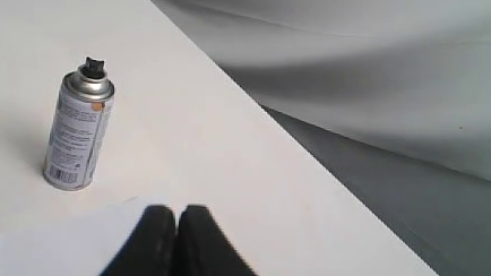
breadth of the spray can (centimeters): 5.4
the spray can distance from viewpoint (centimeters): 57.0
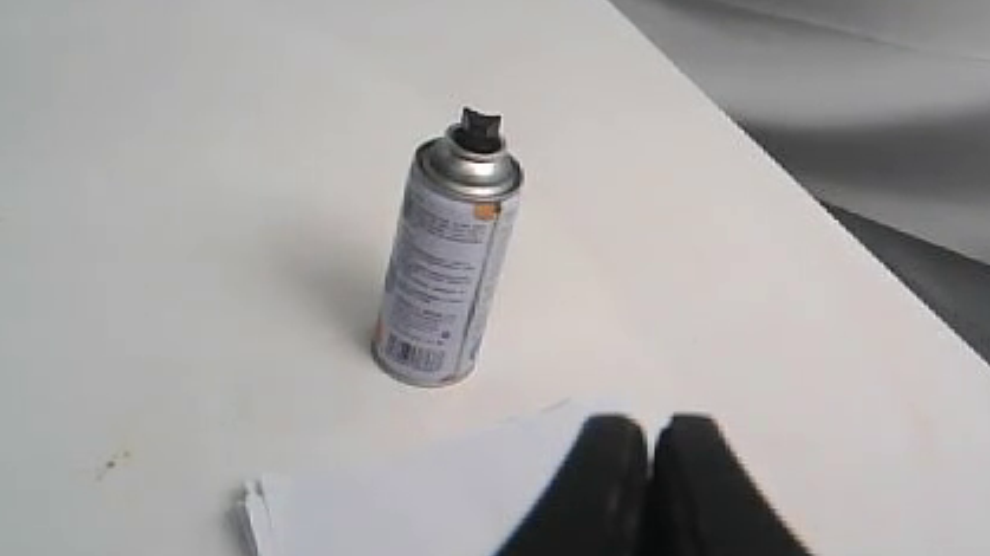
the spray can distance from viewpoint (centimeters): 57.1
